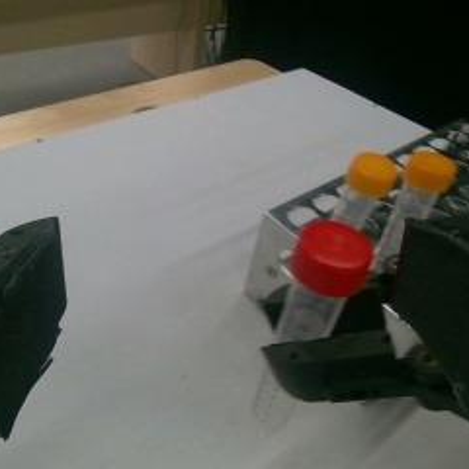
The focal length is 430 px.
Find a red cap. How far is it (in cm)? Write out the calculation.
Position in the image: (333, 249)
Opposite edges: (320, 294), (343, 223)
Apparent span = sqrt((343 - 320)^2 + (294 - 223)^2) = 75 px
Physical span: about 2.2 cm
Depth = focal length * physical span / apparent span = 430 * 2.2 / 75 = 12.6 cm
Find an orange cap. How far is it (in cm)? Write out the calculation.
Position in the image: (428, 174)
Opposite edges: (407, 162), (452, 180)
Apparent span = sqrt((452 - 407)^2 + (180 - 162)^2) = 48 px
Physical span: about 2.1 cm
Depth = focal length * physical span / apparent span = 430 * 2.1 / 48 = 18.8 cm
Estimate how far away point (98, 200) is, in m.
0.358
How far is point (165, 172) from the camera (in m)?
0.394
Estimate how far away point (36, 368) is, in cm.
8.4
